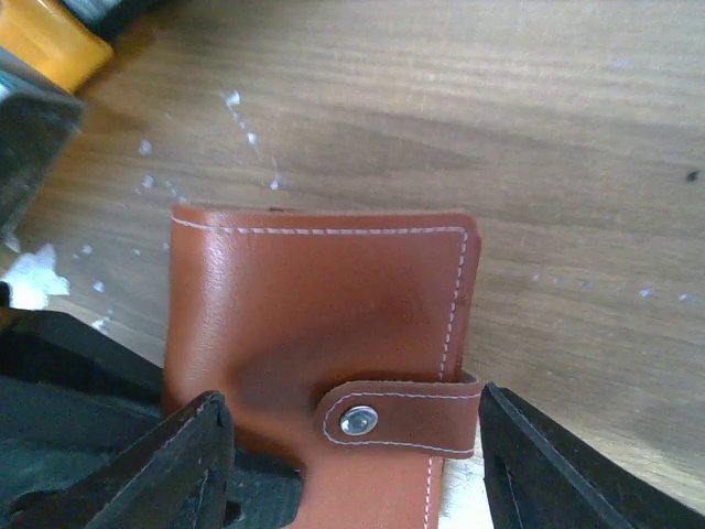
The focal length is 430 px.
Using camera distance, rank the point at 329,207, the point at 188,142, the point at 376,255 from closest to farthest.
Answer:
1. the point at 376,255
2. the point at 329,207
3. the point at 188,142

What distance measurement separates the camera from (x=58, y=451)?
80mm

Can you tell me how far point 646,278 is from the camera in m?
0.122

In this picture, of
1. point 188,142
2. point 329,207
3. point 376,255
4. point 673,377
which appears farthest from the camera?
point 188,142

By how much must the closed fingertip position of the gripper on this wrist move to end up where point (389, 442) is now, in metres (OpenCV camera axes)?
(0.008, 0.008, 0.005)

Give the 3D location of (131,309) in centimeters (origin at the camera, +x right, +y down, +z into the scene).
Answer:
(-9.3, 1.8, 18.0)

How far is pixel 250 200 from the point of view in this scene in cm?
16.4

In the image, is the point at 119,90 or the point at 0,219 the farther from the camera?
the point at 119,90

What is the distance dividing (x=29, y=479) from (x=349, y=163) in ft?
0.396

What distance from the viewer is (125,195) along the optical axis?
183 mm

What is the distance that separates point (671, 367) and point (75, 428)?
5.86 inches

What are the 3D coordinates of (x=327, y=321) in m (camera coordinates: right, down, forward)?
(-0.006, 0.012, 0.094)

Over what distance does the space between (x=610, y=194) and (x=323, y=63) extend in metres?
0.107

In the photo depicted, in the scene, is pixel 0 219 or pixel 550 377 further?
pixel 550 377

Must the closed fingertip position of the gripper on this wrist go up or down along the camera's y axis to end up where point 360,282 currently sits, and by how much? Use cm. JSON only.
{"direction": "up", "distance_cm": 2.9}

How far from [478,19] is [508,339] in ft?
0.343

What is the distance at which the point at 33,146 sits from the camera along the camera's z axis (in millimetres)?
94

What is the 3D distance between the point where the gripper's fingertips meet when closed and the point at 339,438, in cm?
0.9

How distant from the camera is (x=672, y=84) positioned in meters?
0.123

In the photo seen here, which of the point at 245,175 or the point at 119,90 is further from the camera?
the point at 119,90

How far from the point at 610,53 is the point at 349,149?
0.085m

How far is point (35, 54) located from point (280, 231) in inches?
5.96

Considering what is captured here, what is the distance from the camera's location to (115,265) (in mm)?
183

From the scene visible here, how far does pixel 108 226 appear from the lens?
18.6cm

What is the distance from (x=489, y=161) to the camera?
0.451ft

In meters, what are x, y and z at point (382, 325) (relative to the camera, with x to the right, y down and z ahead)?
(0.006, 0.013, 0.094)

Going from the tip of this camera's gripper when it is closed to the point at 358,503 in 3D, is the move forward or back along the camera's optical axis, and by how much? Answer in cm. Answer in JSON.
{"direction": "forward", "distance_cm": 2.1}
